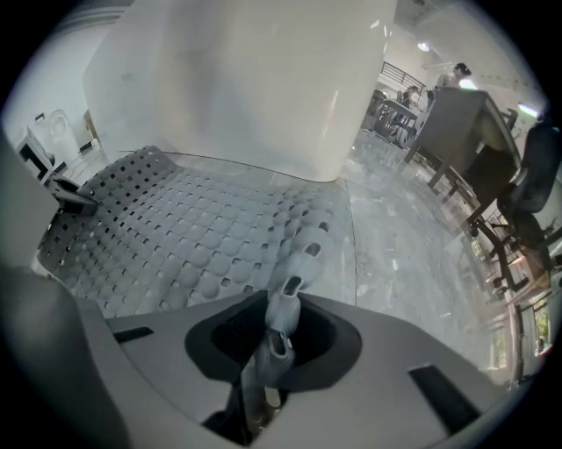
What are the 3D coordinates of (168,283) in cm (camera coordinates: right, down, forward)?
(-12.9, 6.7, 12.0)

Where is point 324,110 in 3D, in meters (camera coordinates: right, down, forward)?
(0.077, -0.200, 0.178)

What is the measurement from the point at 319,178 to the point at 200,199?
9.41 inches

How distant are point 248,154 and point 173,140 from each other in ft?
0.851

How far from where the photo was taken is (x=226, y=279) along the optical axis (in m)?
0.133

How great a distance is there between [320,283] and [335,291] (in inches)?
0.84

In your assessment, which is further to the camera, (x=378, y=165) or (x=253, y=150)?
(x=378, y=165)

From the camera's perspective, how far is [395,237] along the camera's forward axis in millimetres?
217

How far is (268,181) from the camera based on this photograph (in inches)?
10.49

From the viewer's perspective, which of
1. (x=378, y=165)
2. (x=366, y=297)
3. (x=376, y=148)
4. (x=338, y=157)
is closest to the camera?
(x=366, y=297)

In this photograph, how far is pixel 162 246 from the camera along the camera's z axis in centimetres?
13.7

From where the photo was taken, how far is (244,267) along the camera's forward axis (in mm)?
141

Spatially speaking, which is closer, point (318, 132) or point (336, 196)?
point (318, 132)

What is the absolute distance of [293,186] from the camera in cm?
26.5

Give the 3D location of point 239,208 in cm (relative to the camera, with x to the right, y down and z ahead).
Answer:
(-5.8, -2.6, 18.5)

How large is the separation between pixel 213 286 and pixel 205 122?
340 mm

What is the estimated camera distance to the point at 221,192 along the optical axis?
203 millimetres

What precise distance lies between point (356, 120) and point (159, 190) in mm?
391

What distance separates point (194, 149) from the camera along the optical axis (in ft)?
0.973

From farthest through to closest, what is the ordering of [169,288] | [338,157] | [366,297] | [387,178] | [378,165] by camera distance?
1. [378,165]
2. [387,178]
3. [338,157]
4. [366,297]
5. [169,288]

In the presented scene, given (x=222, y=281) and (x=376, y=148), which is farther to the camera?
(x=376, y=148)

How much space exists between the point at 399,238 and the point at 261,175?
324mm

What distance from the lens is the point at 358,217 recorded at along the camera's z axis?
0.235m
